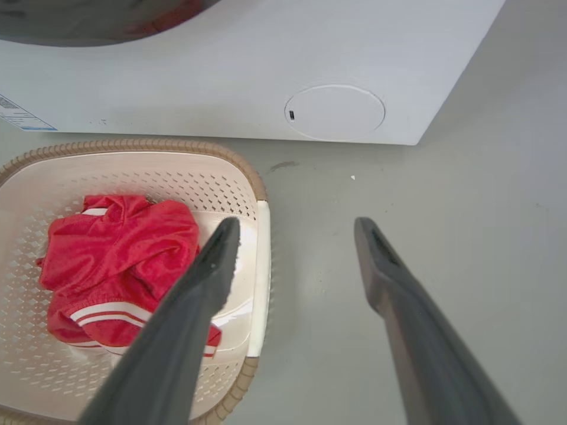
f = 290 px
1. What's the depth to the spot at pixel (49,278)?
0.310 metres.
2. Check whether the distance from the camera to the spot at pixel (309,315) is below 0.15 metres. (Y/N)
N.
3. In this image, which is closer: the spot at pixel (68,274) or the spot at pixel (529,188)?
The spot at pixel (68,274).
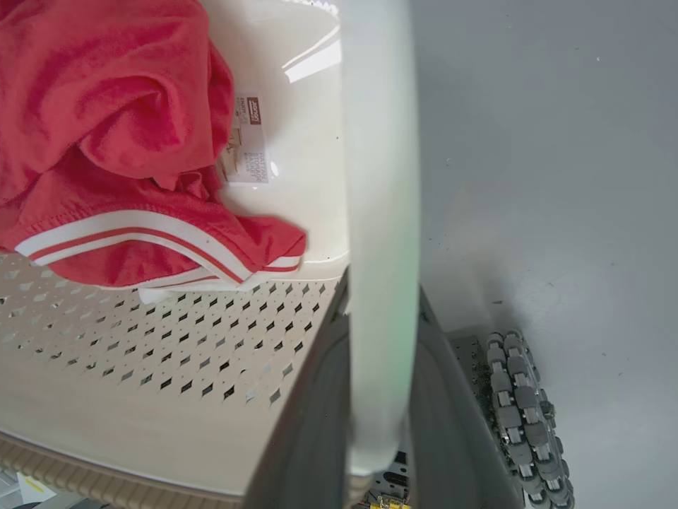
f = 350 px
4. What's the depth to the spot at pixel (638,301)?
0.422 metres.
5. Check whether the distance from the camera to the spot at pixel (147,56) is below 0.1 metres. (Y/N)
N.
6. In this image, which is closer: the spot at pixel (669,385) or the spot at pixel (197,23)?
The spot at pixel (197,23).
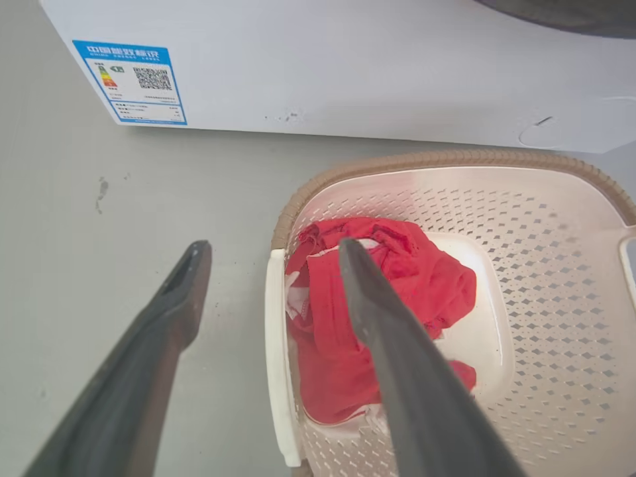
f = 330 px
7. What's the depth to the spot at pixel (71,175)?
0.354 metres.
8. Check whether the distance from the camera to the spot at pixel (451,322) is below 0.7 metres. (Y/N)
Y.
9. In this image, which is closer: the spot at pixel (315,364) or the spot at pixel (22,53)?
The spot at pixel (315,364).
